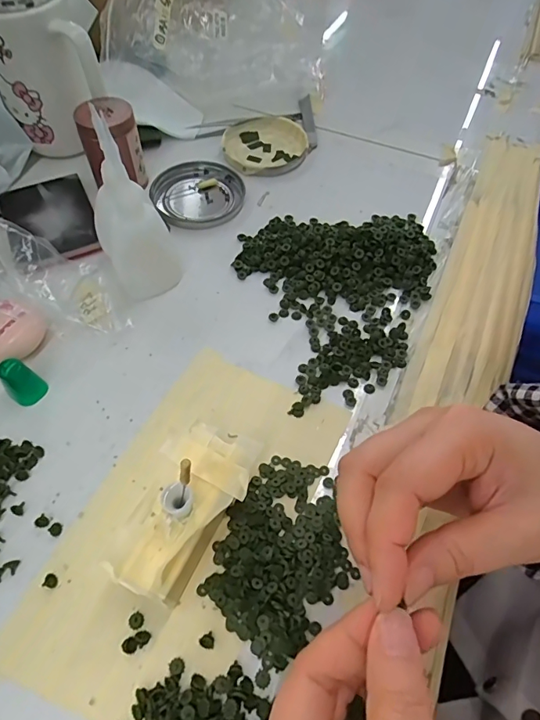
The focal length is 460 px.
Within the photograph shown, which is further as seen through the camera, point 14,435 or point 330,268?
point 330,268

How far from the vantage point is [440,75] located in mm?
1020

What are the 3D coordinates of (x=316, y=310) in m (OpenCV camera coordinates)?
(0.034, -0.036, 0.331)

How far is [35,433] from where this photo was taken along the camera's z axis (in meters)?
0.276

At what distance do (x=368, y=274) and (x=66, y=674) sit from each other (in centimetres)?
30.1

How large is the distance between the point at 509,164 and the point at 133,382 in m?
0.403

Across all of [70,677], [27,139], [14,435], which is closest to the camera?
[70,677]

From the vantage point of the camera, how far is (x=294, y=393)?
29.5 cm

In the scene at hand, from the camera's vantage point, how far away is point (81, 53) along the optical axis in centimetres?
35.1

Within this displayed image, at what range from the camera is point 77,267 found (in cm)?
34.2

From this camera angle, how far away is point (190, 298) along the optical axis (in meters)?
0.336

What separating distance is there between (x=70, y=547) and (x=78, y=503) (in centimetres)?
2.3

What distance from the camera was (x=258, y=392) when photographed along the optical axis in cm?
29.5

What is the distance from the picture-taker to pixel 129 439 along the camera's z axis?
277 millimetres

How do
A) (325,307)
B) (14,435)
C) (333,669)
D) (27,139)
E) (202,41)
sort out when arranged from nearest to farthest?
1. (333,669)
2. (14,435)
3. (325,307)
4. (27,139)
5. (202,41)

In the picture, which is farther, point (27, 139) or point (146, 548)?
point (27, 139)

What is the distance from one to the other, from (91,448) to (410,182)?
0.365 meters

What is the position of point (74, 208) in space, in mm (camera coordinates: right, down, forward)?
(-161, -125, 376)

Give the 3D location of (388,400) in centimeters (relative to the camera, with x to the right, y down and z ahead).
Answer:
(7.6, 2.6, 29.5)

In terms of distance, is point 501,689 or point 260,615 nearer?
point 260,615

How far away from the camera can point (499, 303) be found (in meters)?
0.333

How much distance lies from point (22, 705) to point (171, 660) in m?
0.068

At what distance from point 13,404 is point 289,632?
0.210 m
